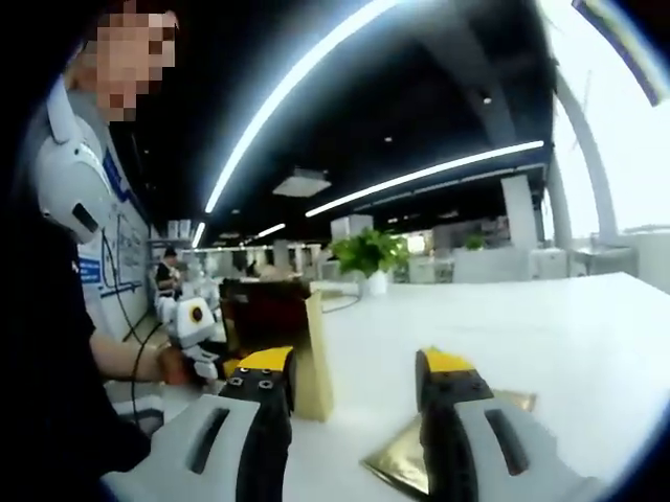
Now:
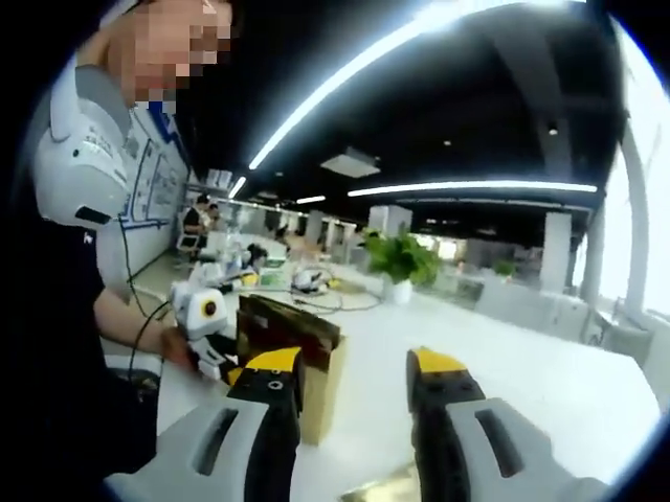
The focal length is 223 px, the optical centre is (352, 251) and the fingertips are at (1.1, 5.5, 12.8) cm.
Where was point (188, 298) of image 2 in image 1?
[175, 309]
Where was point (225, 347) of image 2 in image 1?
[217, 349]
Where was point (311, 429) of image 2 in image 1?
[313, 408]
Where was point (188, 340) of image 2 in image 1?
[182, 349]
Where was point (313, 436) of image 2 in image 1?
[317, 414]
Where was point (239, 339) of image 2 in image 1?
[228, 334]
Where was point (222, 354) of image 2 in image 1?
[215, 352]
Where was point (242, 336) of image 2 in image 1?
[229, 323]
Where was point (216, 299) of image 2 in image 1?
[201, 305]
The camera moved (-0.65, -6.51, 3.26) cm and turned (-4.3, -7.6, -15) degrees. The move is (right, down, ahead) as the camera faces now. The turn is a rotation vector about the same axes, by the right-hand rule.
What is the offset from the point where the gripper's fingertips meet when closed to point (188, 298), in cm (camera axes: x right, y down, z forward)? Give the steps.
Match in image 1: (175, 309)
Lens distortion: too large to triangulate
Depth by eye ≈ 24.0 cm
Right of the camera ≈ -22.4 cm
Down from the camera ≈ 6.5 cm
From the fingertips = (right, down, depth) - fingertips = (-22.4, 6.5, 24.0) - (1.1, 5.5, 12.8) = (-23.5, 1.0, 11.2) cm
If I closed now, would that point be between the fingertips? no
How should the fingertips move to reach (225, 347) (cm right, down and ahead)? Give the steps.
Match in image 1: (217, 349)
Lens distortion: too large to triangulate
Depth by eye ≈ 26.1 cm
Right of the camera ≈ -18.3 cm
Down from the camera ≈ 14.0 cm
From the fingertips = (right, down, depth) - fingertips = (-18.3, 14.0, 26.1) - (1.1, 5.5, 12.8) = (-19.4, 8.5, 13.3) cm
If I closed now, would that point be between the fingertips? no
